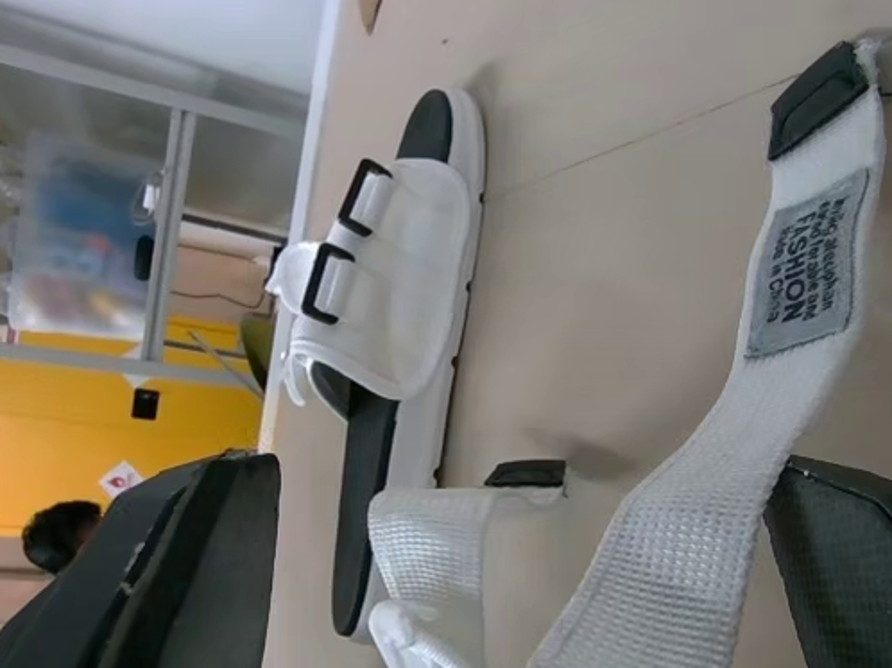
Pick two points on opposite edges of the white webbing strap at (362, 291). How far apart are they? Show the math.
Actual size ~ 9.2 cm
Edges: (347, 377), (384, 171)
Apparent size = sqrt((384 - 347)**2 + (377 - 171)**2) = 209 px
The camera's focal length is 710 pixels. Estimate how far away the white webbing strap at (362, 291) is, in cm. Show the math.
Distance from the camera = focal length * actual size / apparent size = 710 * 9.2 / 209 = 31.3 cm
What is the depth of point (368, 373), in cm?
29.4
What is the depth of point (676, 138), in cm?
18.6
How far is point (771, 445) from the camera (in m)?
0.10
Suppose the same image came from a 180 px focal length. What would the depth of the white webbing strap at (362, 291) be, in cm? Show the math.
Distance from the camera = focal length * actual size / apparent size = 180 * 9.2 / 209 = 7.9 cm
